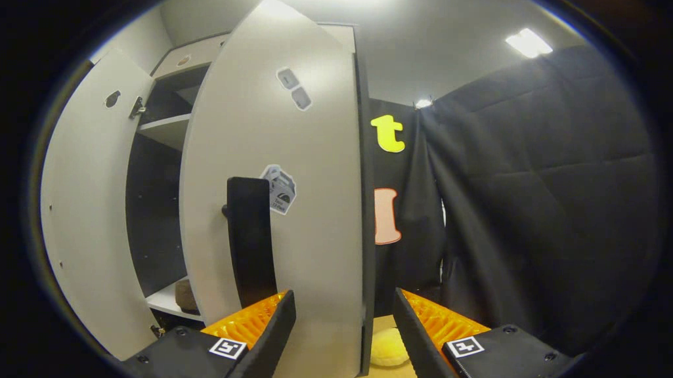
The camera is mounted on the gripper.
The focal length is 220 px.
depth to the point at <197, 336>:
58 millimetres
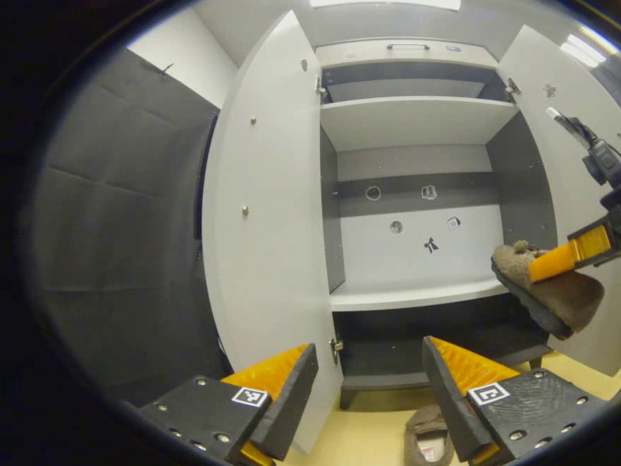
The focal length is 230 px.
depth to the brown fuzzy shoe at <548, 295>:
124 millimetres
